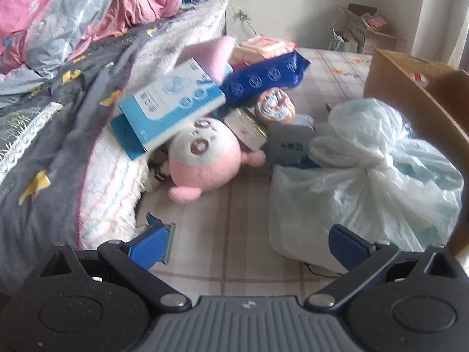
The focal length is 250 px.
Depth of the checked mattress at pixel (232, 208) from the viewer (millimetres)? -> Around 297 millimetres
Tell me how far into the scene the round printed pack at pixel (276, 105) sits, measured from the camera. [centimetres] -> Around 30.9 centimetres
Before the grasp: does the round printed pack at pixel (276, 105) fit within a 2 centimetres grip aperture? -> No
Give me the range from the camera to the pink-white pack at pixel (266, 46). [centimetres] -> Around 54.0 centimetres
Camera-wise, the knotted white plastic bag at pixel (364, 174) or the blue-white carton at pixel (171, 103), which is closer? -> The knotted white plastic bag
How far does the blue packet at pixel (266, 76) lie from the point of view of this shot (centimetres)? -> Around 31.0 centimetres
